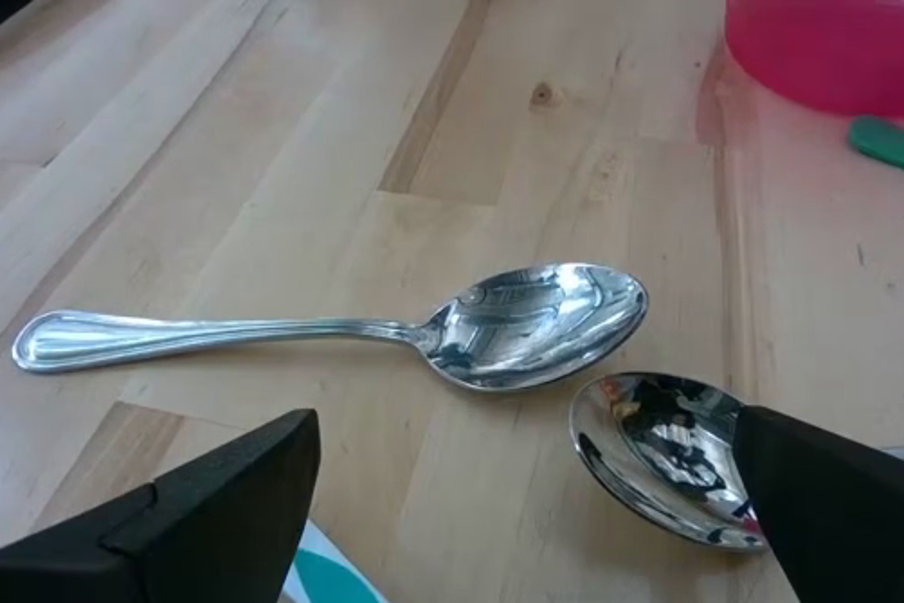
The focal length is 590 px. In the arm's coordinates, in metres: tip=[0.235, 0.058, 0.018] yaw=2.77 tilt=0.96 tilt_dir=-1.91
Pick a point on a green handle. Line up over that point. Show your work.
Green handle: pixel (879, 141)
Where the gripper would land: (524, 504)
Gap right in the image ≈ 0.135 m
Gap up in the image ≈ 0.130 m
Image right, in the arm's axes = (cos(yaw), sin(yaw)) = (cos(2.77), sin(2.77)) = (-0.932, 0.363)
Image up, in the arm's axes = (-sin(yaw), cos(yaw)) = (-0.363, -0.932)
Move = gap right × image right + gap up × image up = 0.135 × (-0.932, 0.363) + 0.130 × (-0.363, -0.932) = (-0.173, -0.072) m
New position = tip + move = (0.235, 0.058) + (-0.173, -0.072) = (0.062, -0.014) m
Distance to move = √((-0.173)² + (-0.072)²) = 0.187 m
Already lined up (within 0.02 m)? 0.187 ≥ 0.02, so no
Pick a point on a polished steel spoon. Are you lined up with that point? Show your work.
Polished steel spoon: pixel (532, 324)
Where the gripper would land: (524, 504)
Gap right in the image ≈ 0.004 m
Gap up in the image ≈ 0.042 m
Image right, in the arm's axes = (cos(yaw), sin(yaw)) = (cos(2.77), sin(2.77)) = (-0.932, 0.363)
Image up, in the arm's axes = (-sin(yaw), cos(yaw)) = (-0.363, -0.932)
Move = gap right × image right + gap up × image up = 0.004 × (-0.932, 0.363) + 0.042 × (-0.363, -0.932) = (-0.019, -0.038) m
New position = tip + move = (0.235, 0.058) + (-0.019, -0.038) = (0.216, 0.020) m
Distance to move = √((-0.019)² + (-0.038)²) = 0.042 m
Lined up (within 0.02 m)? 0.042 ≥ 0.02, so no
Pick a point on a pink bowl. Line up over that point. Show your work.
Pink bowl: pixel (879, 56)
Where the gripper would land: (524, 504)
Gap right in the image ≈ 0.122 m
Gap up in the image ≈ 0.136 m
Image right, in the arm's axes = (cos(yaw), sin(yaw)) = (cos(2.77), sin(2.77)) = (-0.932, 0.363)
Image up, in the arm's axes = (-sin(yaw), cos(yaw)) = (-0.363, -0.932)
Move = gap right × image right + gap up × image up = 0.122 × (-0.932, 0.363) + 0.136 × (-0.363, -0.932) = (-0.163, -0.082) m
New position = tip + move = (0.235, 0.058) + (-0.163, -0.082) = (0.072, -0.024) m
Distance to move = √((-0.163)² + (-0.082)²) = 0.182 m
Already lined up (within 0.02 m)? 0.182 ≥ 0.02, so no
